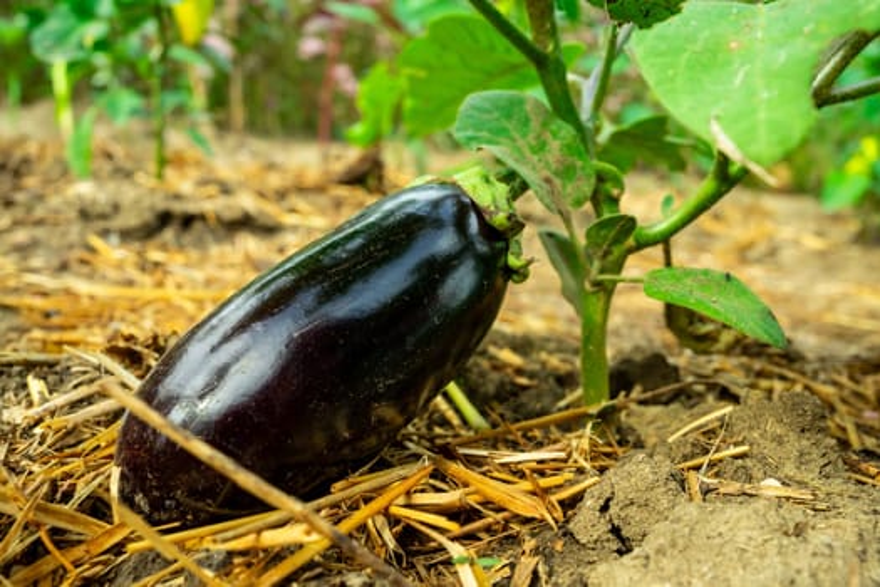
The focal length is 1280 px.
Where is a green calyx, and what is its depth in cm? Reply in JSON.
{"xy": [496, 215], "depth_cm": 51.9}
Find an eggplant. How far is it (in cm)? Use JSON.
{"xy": [320, 354], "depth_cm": 47.6}
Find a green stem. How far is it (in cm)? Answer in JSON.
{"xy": [597, 334], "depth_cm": 55.7}
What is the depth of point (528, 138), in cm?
52.7
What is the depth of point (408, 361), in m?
0.487
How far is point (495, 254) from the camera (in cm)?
51.6
